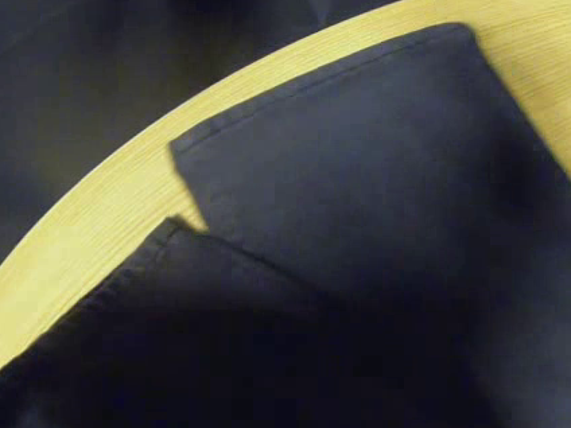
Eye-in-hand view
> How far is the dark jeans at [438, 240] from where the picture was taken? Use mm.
242
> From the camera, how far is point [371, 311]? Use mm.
237
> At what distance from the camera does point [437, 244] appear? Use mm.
241
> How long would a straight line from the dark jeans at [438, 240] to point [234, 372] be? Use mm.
143
